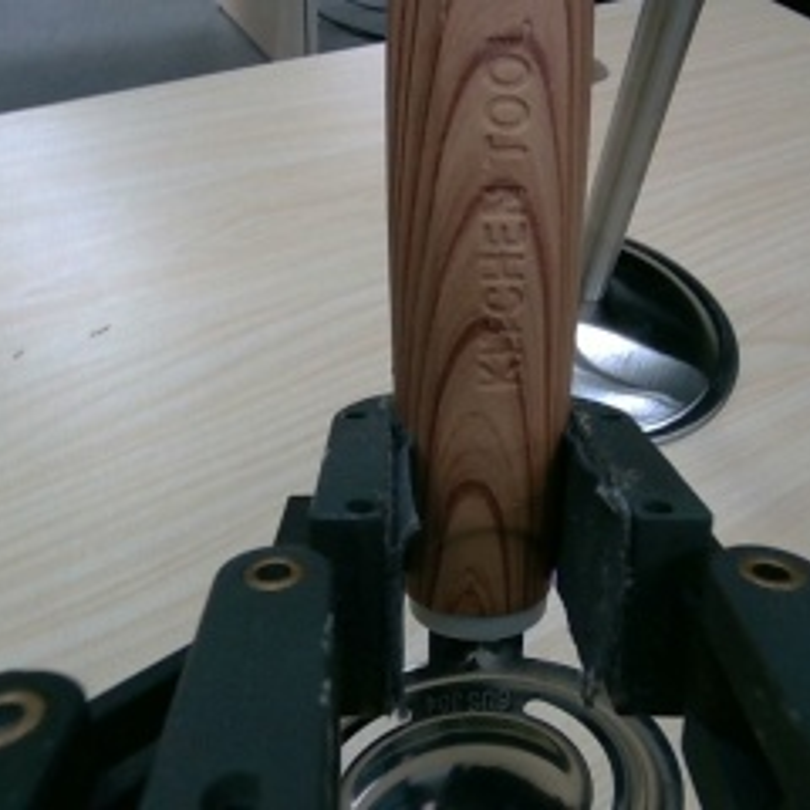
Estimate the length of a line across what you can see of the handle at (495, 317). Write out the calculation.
Physical size ≈ 2.3 cm
Opposite edges: (393, 317), (575, 317)
Apparent size = 575 - 393 = 182 px
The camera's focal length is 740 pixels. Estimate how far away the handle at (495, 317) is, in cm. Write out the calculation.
Depth = focal length × physical size / apparent size = 740 × 2.3 / 182 = 9.4 cm
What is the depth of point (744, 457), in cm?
29.7
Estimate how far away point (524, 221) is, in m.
0.088
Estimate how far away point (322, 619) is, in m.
0.065
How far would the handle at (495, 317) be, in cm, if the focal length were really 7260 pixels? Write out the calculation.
Depth = focal length × physical size / apparent size = 7260 × 2.3 / 182 = 91.7 cm
